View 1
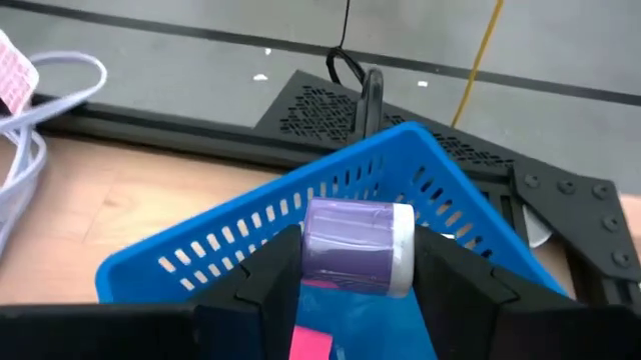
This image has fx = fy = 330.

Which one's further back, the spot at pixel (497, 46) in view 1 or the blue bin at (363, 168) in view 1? the spot at pixel (497, 46) in view 1
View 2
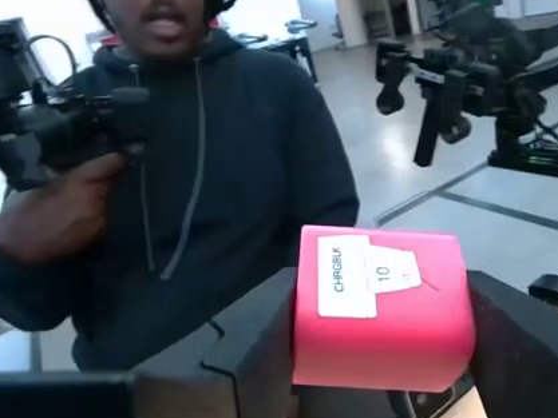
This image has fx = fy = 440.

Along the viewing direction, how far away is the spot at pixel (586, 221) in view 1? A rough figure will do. about 18 cm
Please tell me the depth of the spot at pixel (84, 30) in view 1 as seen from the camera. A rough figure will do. about 148 cm
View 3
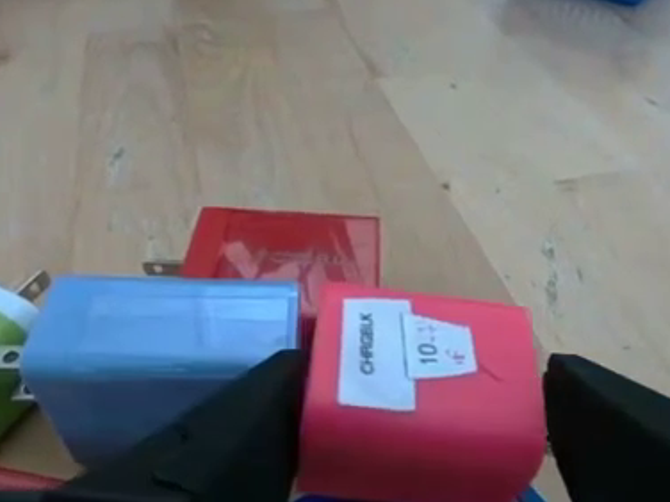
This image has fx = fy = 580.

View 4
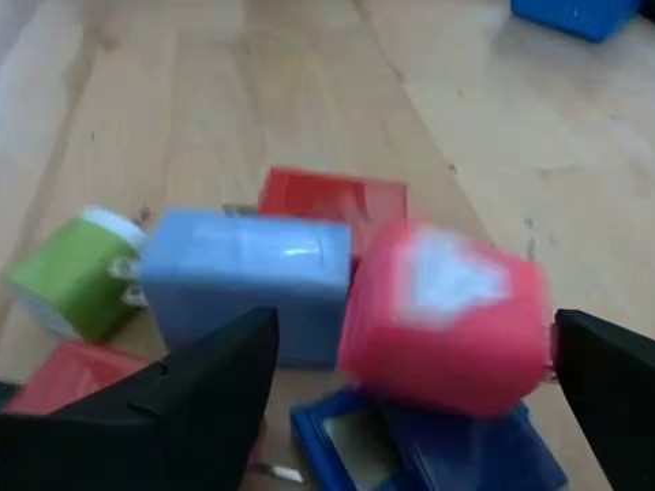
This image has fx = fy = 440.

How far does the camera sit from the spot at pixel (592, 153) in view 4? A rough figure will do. about 25 cm
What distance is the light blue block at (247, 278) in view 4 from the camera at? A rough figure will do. about 12 cm
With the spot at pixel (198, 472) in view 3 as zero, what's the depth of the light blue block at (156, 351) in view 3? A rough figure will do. about 6 cm
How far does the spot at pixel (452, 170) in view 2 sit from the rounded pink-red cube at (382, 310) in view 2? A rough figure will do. about 282 cm
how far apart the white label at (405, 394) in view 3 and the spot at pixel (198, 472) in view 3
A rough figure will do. about 4 cm
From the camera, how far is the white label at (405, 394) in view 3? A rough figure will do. about 9 cm
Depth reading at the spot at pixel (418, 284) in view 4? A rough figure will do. about 9 cm
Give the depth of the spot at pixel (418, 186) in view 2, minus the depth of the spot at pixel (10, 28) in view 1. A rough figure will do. 117 cm
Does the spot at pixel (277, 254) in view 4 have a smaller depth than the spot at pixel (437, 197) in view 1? yes
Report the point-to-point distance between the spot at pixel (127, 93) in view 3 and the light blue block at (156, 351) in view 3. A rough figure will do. about 20 cm
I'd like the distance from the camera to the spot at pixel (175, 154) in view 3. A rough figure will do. about 25 cm
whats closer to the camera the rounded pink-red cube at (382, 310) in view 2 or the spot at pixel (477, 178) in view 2 the rounded pink-red cube at (382, 310) in view 2
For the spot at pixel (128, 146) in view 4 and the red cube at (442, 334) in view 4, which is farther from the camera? the spot at pixel (128, 146) in view 4
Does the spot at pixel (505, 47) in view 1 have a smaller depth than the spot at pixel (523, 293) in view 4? no
